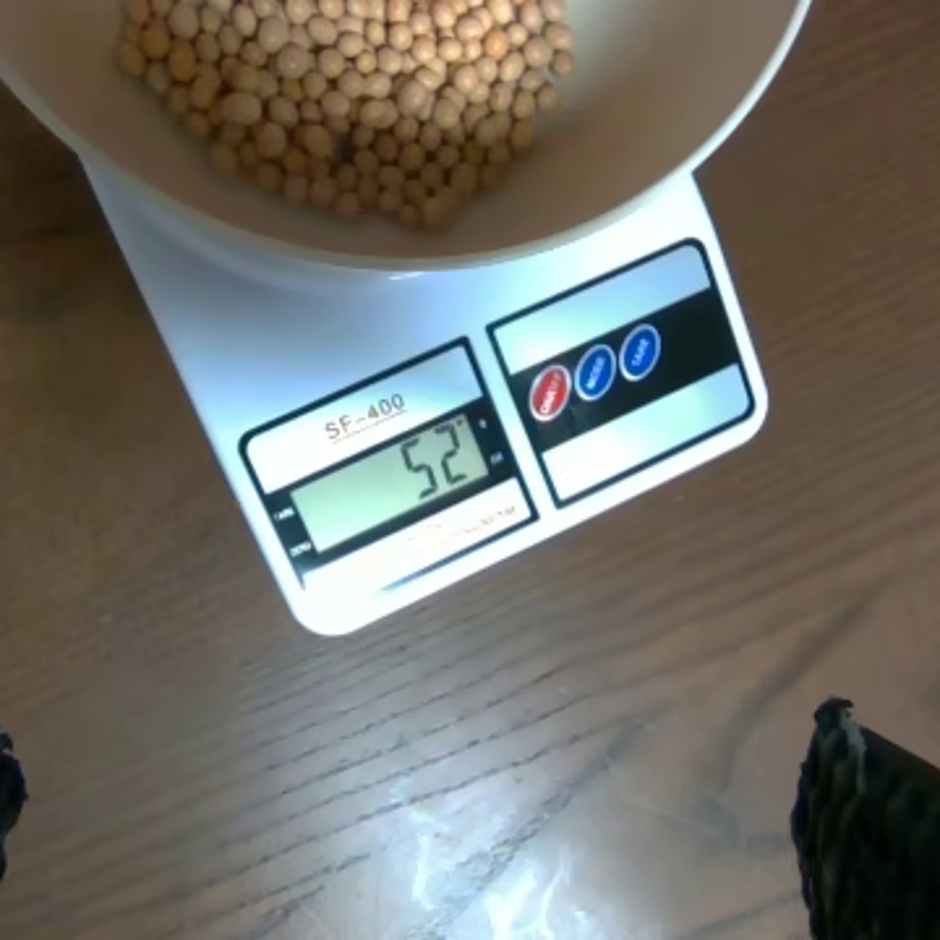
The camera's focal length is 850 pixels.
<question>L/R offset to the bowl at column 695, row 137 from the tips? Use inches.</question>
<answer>2.1 inches right</answer>
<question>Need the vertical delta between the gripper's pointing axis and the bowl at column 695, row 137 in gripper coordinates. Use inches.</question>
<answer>2.3 inches up</answer>
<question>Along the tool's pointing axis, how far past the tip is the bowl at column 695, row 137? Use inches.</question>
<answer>about 3.9 inches</answer>
